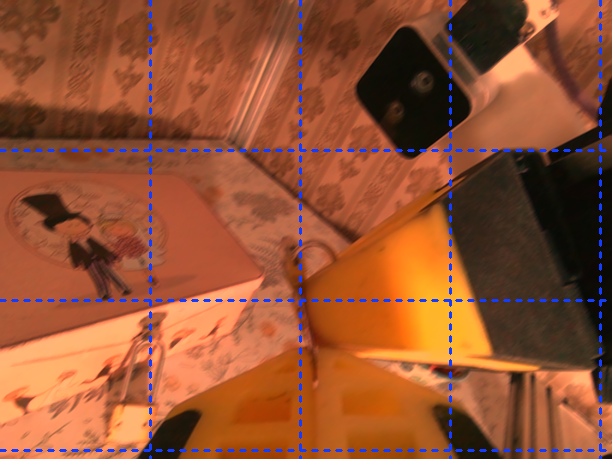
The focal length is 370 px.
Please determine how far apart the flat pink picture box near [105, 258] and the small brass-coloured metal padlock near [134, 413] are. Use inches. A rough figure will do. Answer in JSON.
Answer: {"estimate_in": 5}
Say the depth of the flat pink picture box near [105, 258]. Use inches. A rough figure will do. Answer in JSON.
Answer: {"estimate_in": 11}
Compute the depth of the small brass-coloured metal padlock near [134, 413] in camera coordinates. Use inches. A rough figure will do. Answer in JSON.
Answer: {"estimate_in": 11}
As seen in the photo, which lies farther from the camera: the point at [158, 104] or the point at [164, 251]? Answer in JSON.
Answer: {"estimate": "point at [158, 104]"}
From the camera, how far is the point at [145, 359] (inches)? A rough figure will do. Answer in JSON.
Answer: {"estimate_in": 12}
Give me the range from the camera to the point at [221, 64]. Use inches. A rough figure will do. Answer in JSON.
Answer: {"estimate_in": 27}
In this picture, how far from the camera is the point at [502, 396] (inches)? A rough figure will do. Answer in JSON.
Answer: {"estimate_in": 21}
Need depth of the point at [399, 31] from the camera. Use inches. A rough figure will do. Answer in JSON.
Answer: {"estimate_in": 5}
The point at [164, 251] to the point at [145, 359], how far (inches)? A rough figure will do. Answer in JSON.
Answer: {"estimate_in": 4}
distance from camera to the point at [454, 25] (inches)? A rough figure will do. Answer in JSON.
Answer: {"estimate_in": 5}
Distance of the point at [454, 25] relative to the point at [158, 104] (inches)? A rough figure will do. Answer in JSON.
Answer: {"estimate_in": 24}
